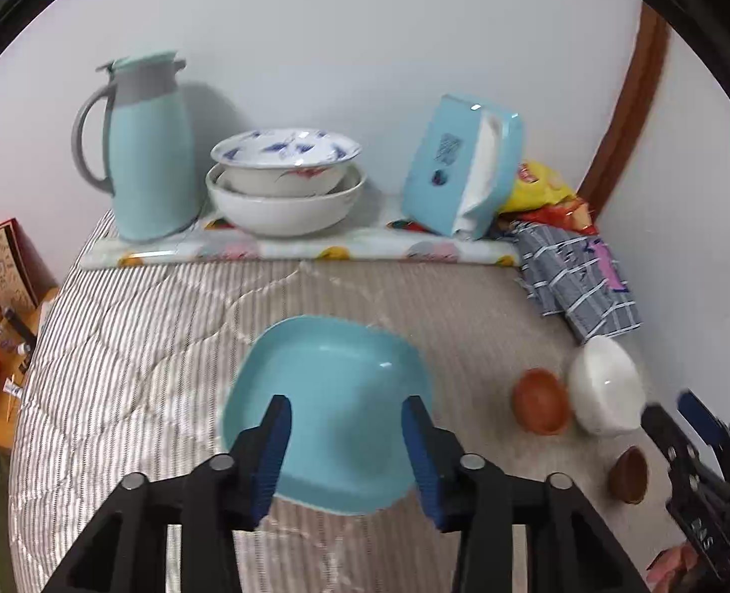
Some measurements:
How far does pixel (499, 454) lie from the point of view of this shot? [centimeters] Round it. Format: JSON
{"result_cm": 23}
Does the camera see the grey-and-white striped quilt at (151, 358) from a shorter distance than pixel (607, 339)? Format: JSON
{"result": true}
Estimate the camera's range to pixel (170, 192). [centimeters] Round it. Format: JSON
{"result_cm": 31}
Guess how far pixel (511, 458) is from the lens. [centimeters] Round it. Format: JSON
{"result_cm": 23}
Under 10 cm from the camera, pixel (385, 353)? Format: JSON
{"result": false}
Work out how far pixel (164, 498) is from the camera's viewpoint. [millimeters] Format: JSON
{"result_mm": 54}
